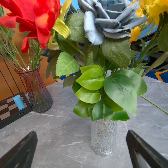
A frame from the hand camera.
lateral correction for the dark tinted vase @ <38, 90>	left
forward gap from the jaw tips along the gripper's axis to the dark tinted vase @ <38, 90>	302 mm
